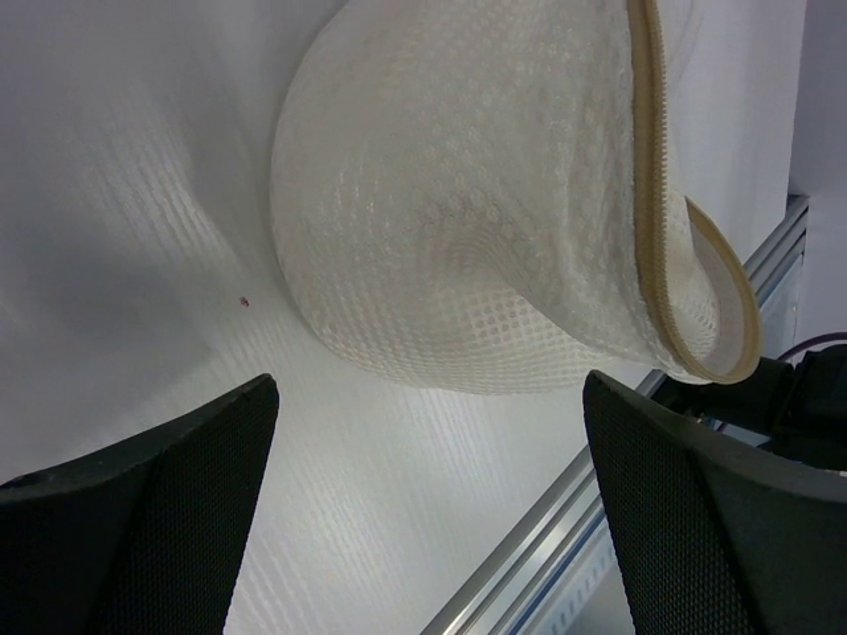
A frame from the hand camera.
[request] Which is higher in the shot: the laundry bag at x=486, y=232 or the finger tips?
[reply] the laundry bag at x=486, y=232
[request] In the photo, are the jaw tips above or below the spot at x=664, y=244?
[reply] below
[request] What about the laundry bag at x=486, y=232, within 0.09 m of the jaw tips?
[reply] yes
